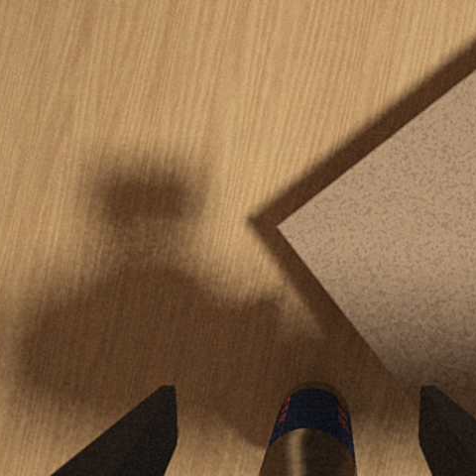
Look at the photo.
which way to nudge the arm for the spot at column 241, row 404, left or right Easy: left.
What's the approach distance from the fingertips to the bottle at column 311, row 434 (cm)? Still 7.8 cm.
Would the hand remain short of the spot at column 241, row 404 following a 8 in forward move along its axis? Nope
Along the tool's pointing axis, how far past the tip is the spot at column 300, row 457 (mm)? The spot at column 300, row 457 is 64 mm ahead.
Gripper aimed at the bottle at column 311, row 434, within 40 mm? Nope
